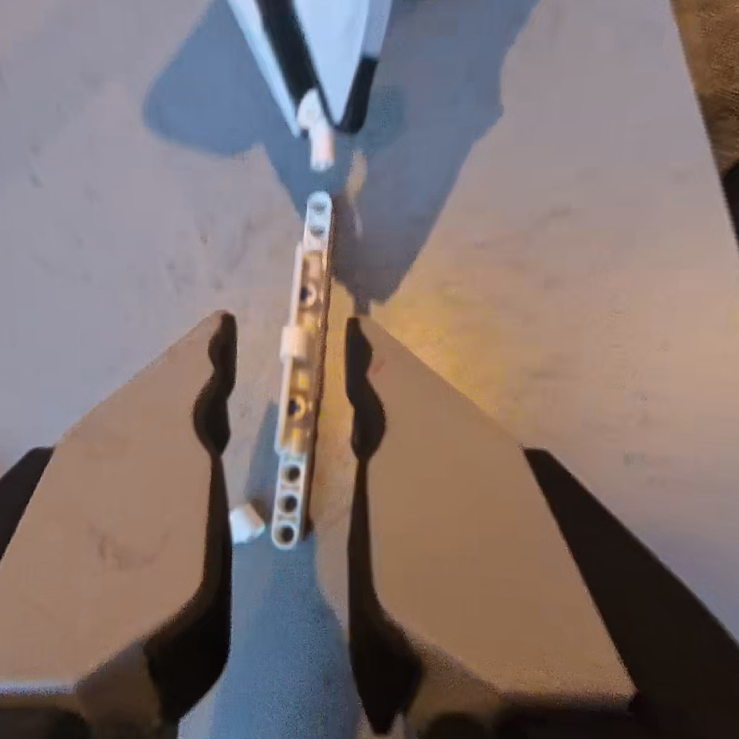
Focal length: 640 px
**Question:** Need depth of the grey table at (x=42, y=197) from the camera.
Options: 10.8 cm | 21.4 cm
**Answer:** 21.4 cm

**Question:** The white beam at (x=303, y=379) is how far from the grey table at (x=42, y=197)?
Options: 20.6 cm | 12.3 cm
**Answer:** 12.3 cm

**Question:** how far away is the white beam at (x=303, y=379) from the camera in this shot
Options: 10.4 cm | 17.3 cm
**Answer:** 17.3 cm

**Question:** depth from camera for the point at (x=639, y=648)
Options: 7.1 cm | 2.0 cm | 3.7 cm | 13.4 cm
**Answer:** 7.1 cm

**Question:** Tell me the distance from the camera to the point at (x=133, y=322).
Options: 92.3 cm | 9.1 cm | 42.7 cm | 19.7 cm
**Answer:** 19.7 cm

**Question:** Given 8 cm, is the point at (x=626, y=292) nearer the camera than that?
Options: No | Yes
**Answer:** No

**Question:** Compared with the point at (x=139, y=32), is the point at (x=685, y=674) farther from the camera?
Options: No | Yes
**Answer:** No

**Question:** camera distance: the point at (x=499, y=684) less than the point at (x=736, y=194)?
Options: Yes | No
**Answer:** Yes

